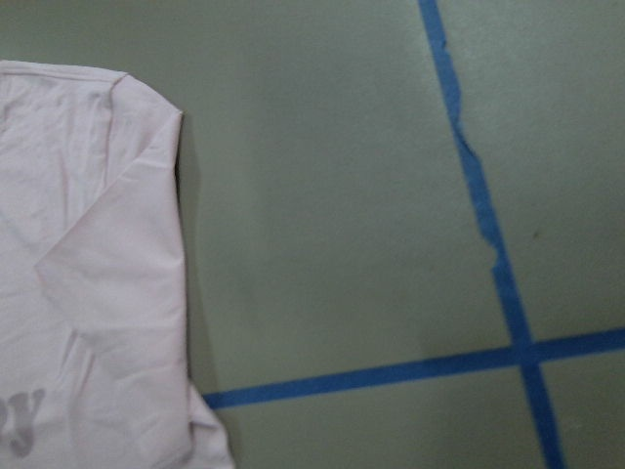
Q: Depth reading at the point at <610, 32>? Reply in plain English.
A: Judging by eye, the point at <610, 32> is 9.2 in from the camera.
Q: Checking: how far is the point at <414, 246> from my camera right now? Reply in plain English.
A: The image puts the point at <414, 246> at a depth of 9.8 in.
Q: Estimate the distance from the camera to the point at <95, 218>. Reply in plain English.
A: The point at <95, 218> is at a depth of 12.6 in.
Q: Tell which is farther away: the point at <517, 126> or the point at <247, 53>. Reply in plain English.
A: Of the point at <517, 126> and the point at <247, 53>, the one sitting further away is the point at <247, 53>.
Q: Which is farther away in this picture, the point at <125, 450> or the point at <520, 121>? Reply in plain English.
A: Comparing the point at <520, 121> and the point at <125, 450>, the more distant object is the point at <125, 450>.
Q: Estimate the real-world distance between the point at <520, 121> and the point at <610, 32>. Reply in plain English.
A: The direct distance between the point at <520, 121> and the point at <610, 32> works out to 2.5 in.
